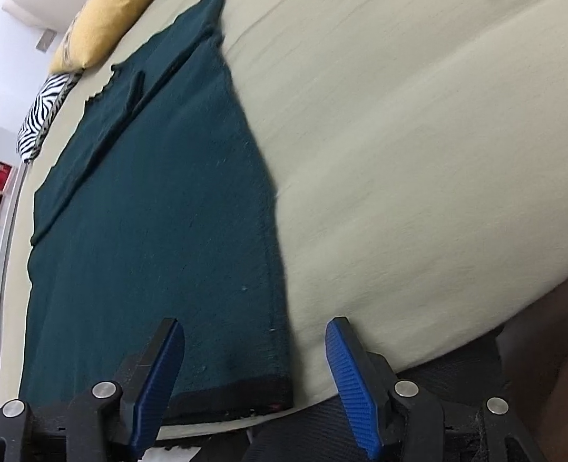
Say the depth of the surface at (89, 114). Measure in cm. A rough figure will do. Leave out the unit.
57
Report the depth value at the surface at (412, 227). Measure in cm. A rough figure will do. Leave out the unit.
14
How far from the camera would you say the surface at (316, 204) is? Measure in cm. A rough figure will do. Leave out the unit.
17
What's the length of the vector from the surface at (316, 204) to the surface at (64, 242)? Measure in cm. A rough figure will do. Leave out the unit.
42
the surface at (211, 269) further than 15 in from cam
No.
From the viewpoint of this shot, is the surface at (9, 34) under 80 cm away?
No.
